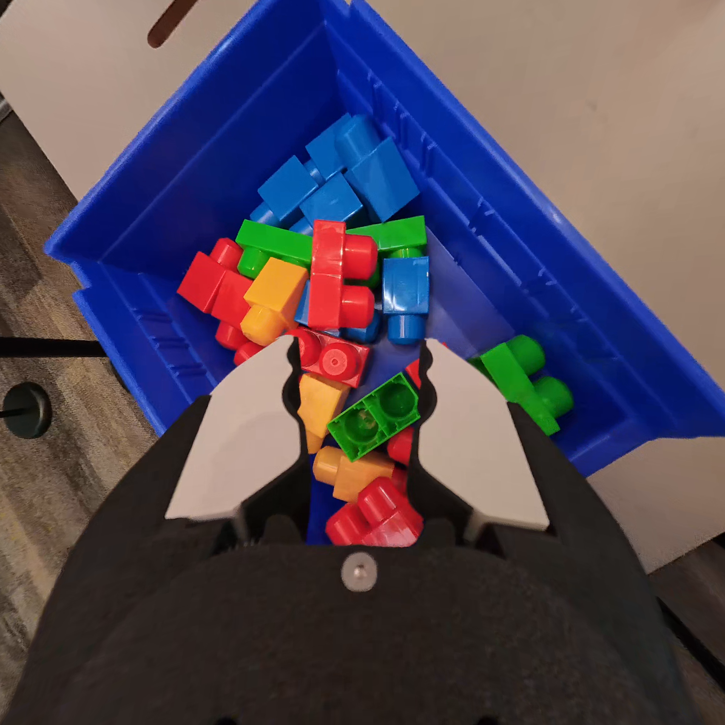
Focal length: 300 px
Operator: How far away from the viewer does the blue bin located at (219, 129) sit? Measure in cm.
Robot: about 18.1 centimetres
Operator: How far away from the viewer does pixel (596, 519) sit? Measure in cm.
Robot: about 6.2 centimetres
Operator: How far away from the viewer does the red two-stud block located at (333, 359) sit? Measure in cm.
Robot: about 20.6 centimetres
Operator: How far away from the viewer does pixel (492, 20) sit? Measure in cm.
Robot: about 22.1 centimetres
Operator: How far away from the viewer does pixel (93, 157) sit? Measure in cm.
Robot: about 29.7 centimetres
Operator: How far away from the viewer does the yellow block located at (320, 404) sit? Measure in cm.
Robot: about 21.6 centimetres
